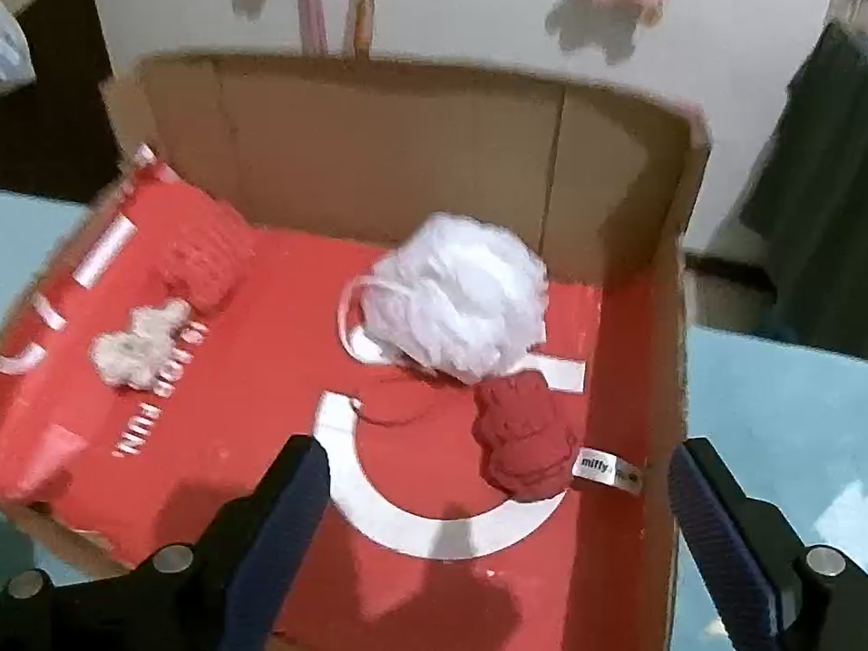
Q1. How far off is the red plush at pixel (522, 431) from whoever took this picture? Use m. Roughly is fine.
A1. Estimated at 0.25 metres.

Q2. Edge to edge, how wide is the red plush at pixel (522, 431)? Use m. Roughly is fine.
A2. Approximately 0.04 metres.

